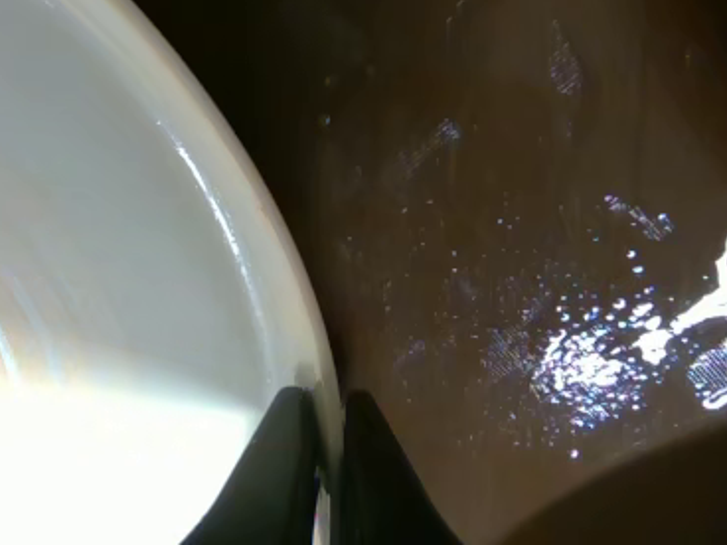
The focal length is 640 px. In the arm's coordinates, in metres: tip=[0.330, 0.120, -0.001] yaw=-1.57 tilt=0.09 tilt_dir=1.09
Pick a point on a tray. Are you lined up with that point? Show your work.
Tray: at (548, 131)
Spot straight below the gripper: (326, 390)
Offset right in the image ≈ 0.029 m
Offset up in the image ≈ 0.043 m
Image right, in the arm's axes = (cos(yaw), sin(yaw)) = (cos(-1.57), sin(-1.57)) = (0.001, -1.000)
Image up, in the arm's axes = (-sin(yaw), cos(yaw)) = (1.000, 0.001)
Move = offset right · image right + offset up · image up = 0.029 · (0.001, -1.000) + 0.043 · (1.000, 0.001) = (0.043, -0.029) m
Goal = tip + move = (0.330, 0.120) + (0.043, -0.029) = (0.373, 0.091) m
Distance to move = √(0.043² + (-0.029)²) = 0.052 m
Lined up (within 0.02 m)? 0.052 ≥ 0.02, so no
